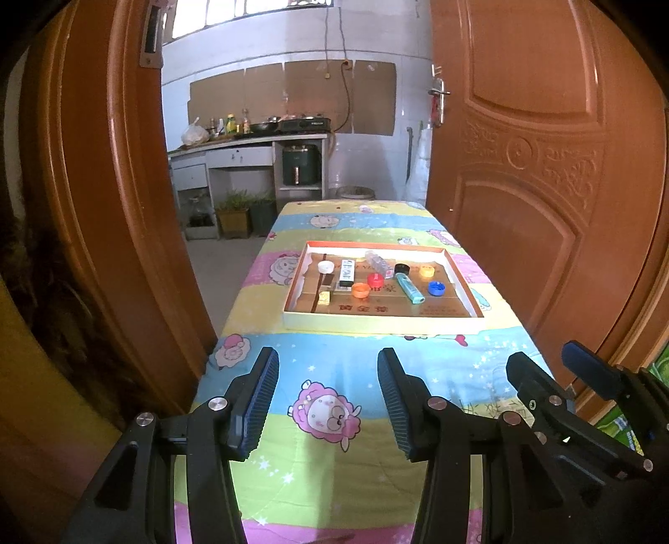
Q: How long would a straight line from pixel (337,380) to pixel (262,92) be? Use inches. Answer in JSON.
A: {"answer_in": 88.3}
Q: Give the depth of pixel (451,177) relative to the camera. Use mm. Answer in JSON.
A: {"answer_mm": 801}
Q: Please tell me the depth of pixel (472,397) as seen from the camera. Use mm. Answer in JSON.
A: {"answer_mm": 265}
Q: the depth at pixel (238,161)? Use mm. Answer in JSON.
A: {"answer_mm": 1523}
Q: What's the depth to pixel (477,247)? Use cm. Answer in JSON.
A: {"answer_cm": 75.9}
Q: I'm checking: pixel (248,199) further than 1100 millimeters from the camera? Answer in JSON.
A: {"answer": true}
